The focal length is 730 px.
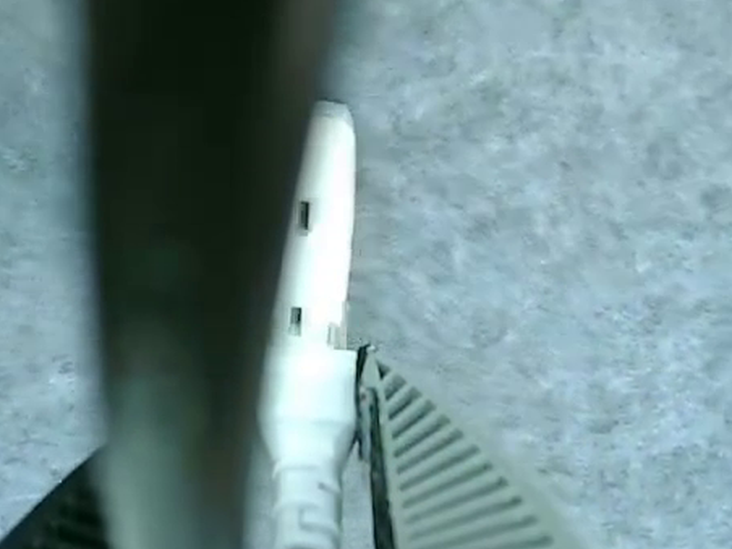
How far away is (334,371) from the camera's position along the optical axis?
0.421ft

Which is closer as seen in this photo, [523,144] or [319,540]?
[319,540]

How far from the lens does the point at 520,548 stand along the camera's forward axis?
85mm

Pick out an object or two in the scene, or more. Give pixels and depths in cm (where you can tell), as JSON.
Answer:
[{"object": "white outlet socket", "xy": [316, 245], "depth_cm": 13.6}, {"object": "blurred dark cord", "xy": [178, 211]}]

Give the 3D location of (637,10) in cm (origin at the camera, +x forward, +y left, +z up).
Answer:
(14.2, -5.1, 4.9)

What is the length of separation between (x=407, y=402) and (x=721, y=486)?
4.76 inches

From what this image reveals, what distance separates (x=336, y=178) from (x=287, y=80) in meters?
0.021

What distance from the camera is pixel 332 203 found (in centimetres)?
13.9

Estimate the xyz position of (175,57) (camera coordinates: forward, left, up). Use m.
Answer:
(0.133, 0.035, 0.040)

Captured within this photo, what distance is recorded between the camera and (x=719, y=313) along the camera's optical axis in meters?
0.172

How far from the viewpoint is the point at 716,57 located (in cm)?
14.7

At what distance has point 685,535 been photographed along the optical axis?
0.202 metres

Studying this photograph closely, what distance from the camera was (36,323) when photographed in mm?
163

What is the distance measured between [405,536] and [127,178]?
9.0cm

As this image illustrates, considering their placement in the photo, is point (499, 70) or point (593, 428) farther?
point (593, 428)

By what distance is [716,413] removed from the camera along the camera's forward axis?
0.605 ft

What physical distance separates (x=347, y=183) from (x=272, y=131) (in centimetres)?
1.7

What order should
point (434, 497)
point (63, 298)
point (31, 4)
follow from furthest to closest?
point (63, 298)
point (31, 4)
point (434, 497)
